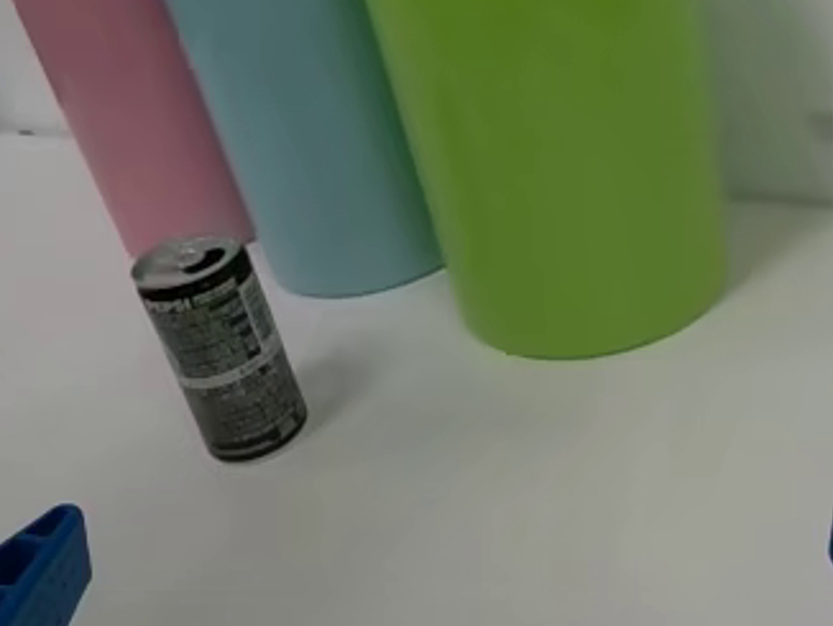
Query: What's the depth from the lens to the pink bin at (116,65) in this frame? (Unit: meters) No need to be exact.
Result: Looks like 0.63 m.
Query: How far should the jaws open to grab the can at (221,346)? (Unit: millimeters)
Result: Maybe 50 mm.
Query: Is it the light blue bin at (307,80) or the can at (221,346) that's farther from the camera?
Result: It would be the light blue bin.
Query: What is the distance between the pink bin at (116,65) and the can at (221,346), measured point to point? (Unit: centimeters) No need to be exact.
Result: About 26 cm.
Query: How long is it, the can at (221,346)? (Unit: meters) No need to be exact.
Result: I make the can at (221,346) about 0.11 m.
